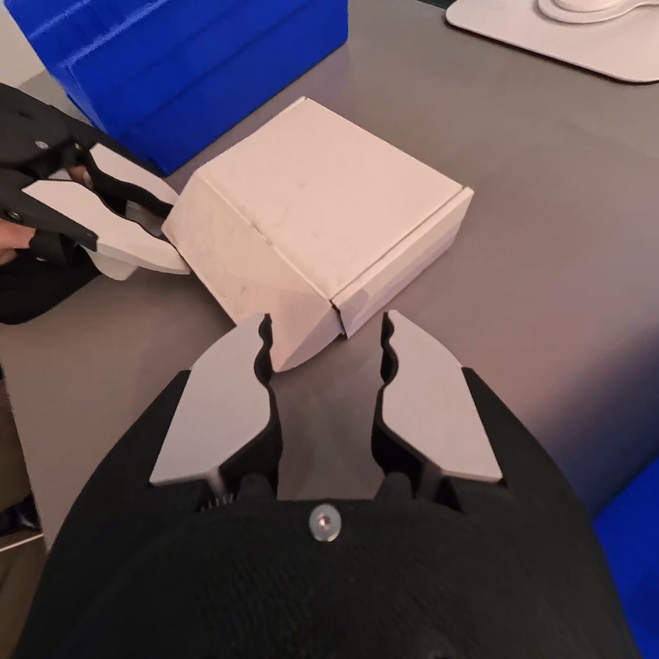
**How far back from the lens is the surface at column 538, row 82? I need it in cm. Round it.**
25cm.

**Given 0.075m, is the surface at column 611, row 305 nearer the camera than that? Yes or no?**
No.

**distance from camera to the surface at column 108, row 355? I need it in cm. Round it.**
22cm.

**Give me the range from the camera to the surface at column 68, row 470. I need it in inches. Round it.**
8in.

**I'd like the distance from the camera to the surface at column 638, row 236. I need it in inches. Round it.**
7in.

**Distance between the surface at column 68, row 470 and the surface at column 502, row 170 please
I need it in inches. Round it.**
16in.

